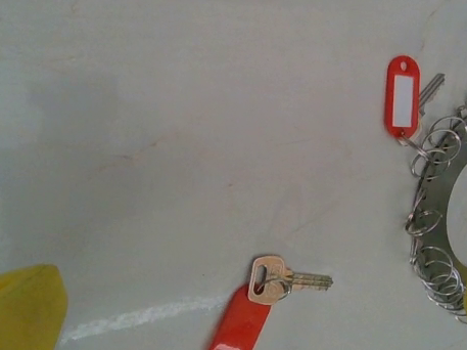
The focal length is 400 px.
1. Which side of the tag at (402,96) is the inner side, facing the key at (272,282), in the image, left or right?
Left
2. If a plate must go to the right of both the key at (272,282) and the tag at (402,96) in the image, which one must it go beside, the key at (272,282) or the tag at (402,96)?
The tag
